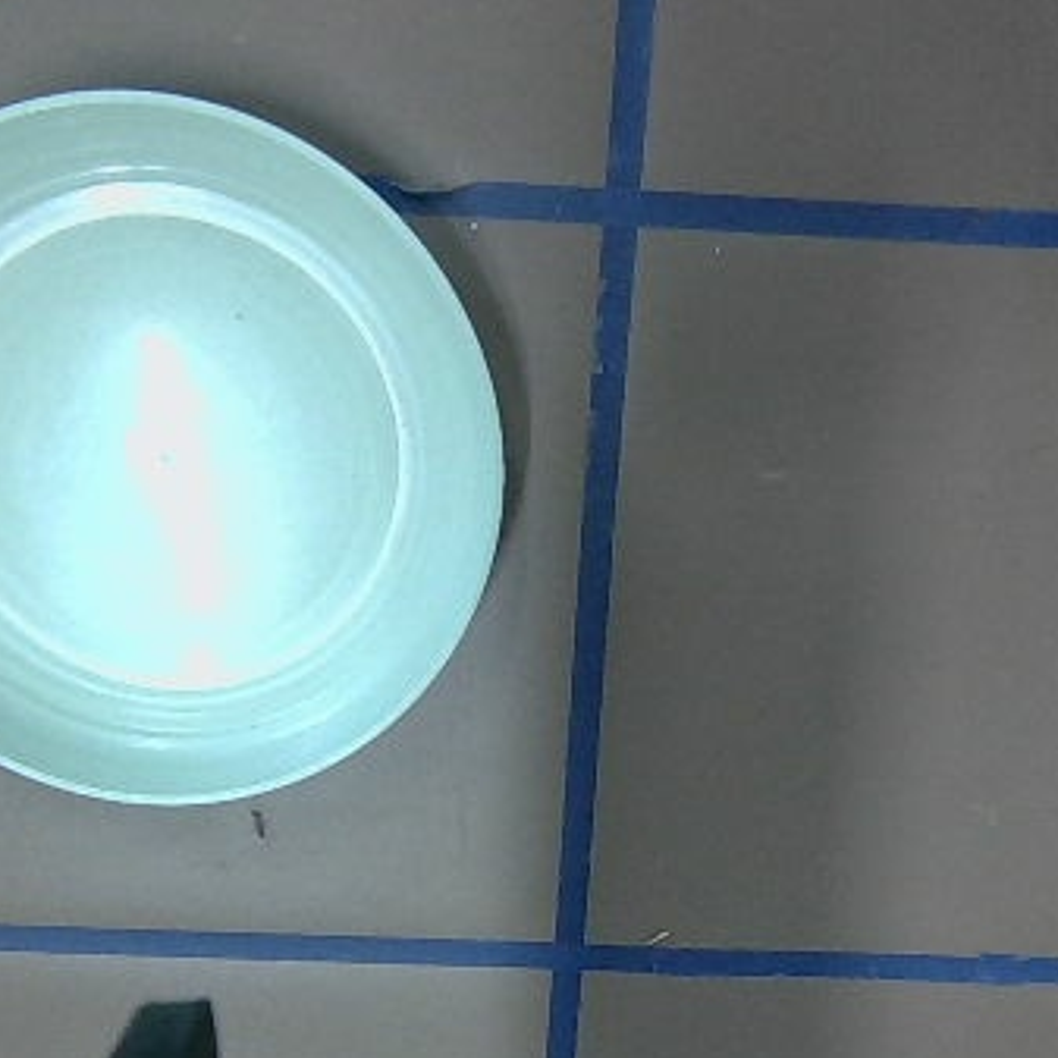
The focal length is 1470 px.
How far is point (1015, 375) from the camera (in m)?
0.43
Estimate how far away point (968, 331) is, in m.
0.42
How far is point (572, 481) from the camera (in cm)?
43.3
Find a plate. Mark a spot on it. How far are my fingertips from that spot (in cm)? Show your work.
Where the fingertips would meet: at (658, 1027), depth ≈ 15.9 cm
Plate: at (139, 415), depth ≈ 41.7 cm
Forward = object depth − fingertip depth = 41.7 − 15.9 = 25.8 cm
Right of the fingertips ≈ -12.9 cm
Down from the fingertips ≈ -11.1 cm
Distance = √(forward² + right² + down²) = √(25.8² + (-12.9)² + (-11.1)²) = 30.9 cm
